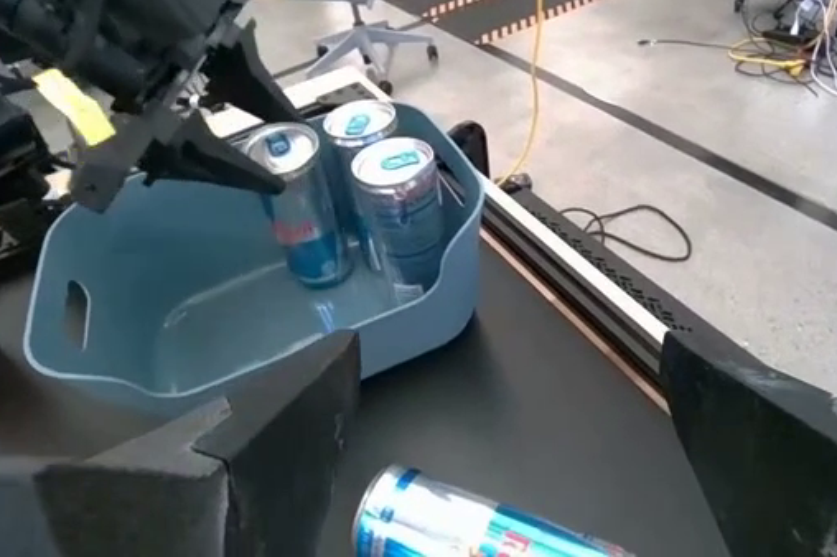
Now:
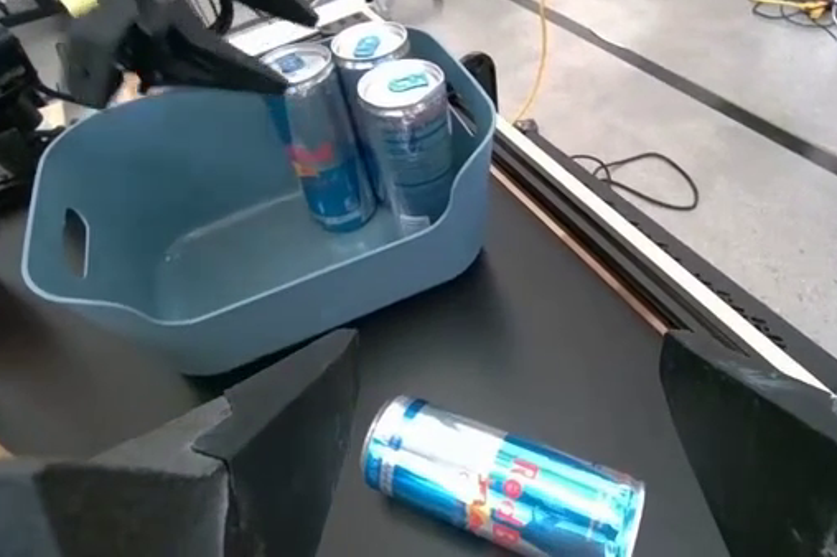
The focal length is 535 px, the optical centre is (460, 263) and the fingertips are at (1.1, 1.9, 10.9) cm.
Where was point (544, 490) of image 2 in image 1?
out of view
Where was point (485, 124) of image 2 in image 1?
[473, 197]
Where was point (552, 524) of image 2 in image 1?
out of view
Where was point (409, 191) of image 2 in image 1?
[402, 262]
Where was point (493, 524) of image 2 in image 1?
out of view
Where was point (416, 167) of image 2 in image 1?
[408, 239]
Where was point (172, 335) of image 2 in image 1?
[167, 406]
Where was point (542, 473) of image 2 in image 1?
[534, 546]
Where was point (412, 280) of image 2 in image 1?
[406, 347]
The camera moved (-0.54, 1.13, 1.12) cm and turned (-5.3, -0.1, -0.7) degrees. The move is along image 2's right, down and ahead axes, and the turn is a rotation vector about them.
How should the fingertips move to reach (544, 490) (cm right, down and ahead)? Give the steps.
Same point in image 1: out of view, so can't triangulate
Depth by eye: about 24.6 cm
Right of the camera = (x - centre x) * depth / focal length = (544 - 460) * 24.6 / 535 = 3.9 cm
Down from the camera = (y - centre y) * depth / focal length = (490 - 263) * 24.6 / 535 = 10.4 cm
From the fingertips = (right, down, depth) - fingertips = (3.9, 10.4, 24.6) - (1.1, 1.9, 10.9) = (2.8, 8.5, 13.7) cm
Between the fingers? no
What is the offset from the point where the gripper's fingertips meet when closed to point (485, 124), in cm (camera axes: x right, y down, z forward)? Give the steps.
Same point in image 1: (473, 197)
Lens distortion: small
With the camera's turn undone = (473, 197) rotated by (5.3, 0.1, 0.7) degrees = (475, 146)
Disparity in y = 146 - 124 = 22 px
Pixels from centre = 146 - 263 = -117 px
Depth = (focal length * move down - pixels from centre * move ahead) / disparity = (535 * 1.13 - (-117) * 1.12) / 22 = (604.55 - (-131.04)) / 22 = 735.59 / 22 = 33.4 cm
Right of the camera = (x - centre x) * depth / focal length = (485 - 460) * 33.4 / 535 = 1.6 cm
Down from the camera = (y - centre y) * depth / focal length = (124 - 263) * 33.4 / 535 = -8.7 cm
From the fingertips = (right, down, depth) - fingertips = (1.6, -8.7, 33.4) - (1.1, 1.9, 10.9) = (0.5, -10.6, 22.5) cm
Between the fingers? no
